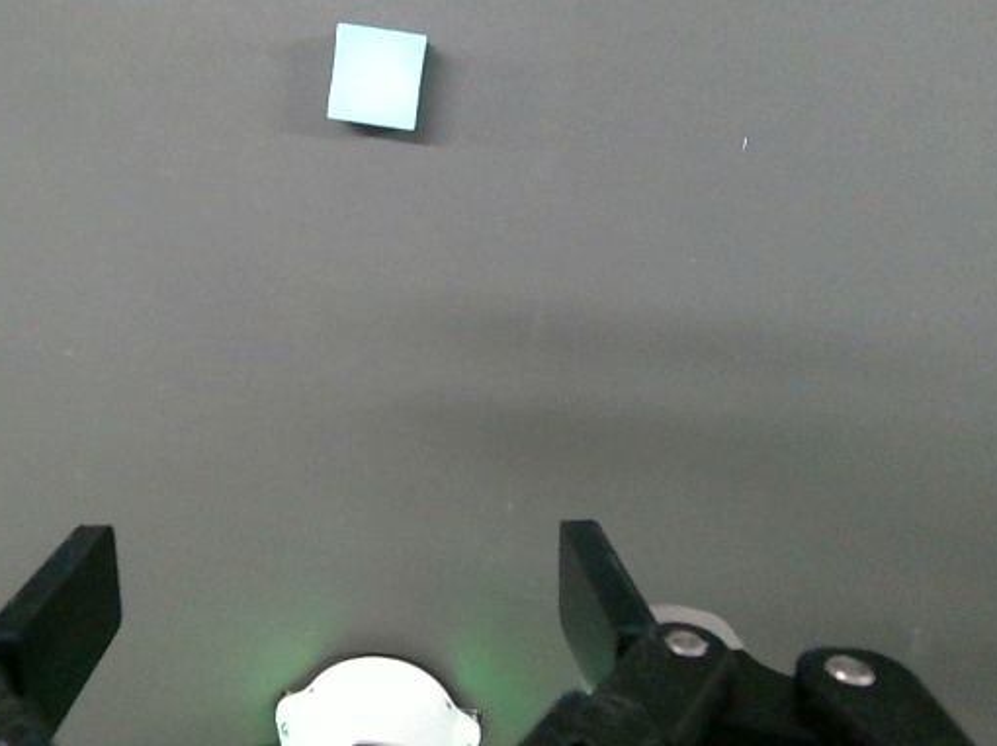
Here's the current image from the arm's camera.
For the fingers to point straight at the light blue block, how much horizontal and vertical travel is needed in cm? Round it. Right: 0 centimetres; up: 17 centimetres
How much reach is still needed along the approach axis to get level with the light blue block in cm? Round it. 35 centimetres
